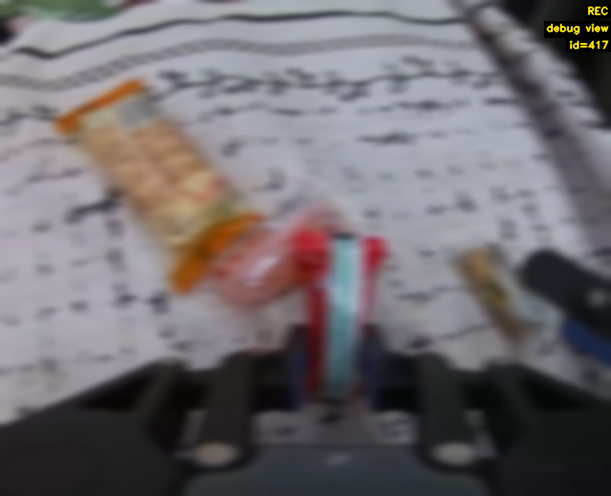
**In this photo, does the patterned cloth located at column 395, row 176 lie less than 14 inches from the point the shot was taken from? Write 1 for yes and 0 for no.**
1

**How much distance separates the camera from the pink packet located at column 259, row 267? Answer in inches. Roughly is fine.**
6 inches

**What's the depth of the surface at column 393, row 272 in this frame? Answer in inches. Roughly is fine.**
7 inches

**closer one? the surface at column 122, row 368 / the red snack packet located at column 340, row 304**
the red snack packet located at column 340, row 304

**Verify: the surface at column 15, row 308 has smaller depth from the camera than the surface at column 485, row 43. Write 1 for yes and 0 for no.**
1

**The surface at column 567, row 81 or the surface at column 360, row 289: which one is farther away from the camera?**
the surface at column 567, row 81

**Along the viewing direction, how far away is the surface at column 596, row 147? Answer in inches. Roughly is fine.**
7 inches

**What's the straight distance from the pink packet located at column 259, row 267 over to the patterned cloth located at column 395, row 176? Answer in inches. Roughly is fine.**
3 inches

